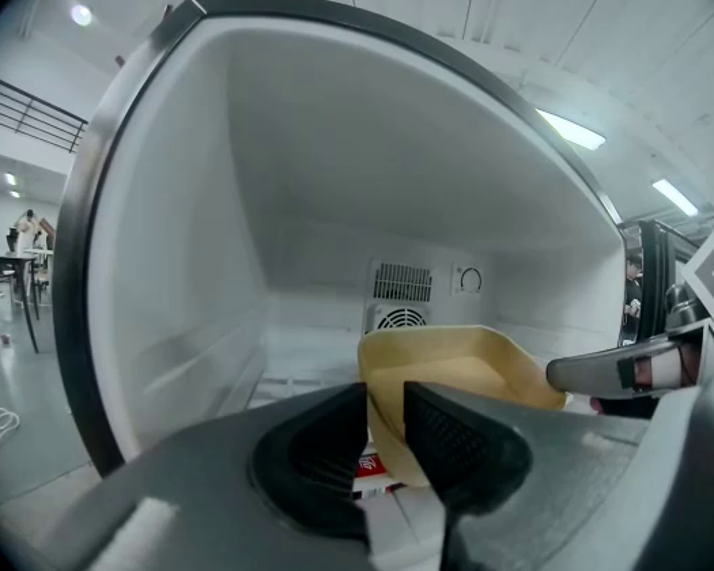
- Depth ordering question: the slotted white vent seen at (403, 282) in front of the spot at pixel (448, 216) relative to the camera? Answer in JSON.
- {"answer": false}
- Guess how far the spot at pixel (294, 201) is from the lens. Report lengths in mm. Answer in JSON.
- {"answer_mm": 184}
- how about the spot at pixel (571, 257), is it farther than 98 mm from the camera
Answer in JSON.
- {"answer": true}
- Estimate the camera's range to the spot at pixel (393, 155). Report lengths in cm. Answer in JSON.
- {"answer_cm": 10.1}
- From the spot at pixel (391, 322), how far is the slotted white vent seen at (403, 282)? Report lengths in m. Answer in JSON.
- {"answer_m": 0.059}
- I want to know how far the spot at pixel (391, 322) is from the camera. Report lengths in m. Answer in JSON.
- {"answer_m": 0.262}
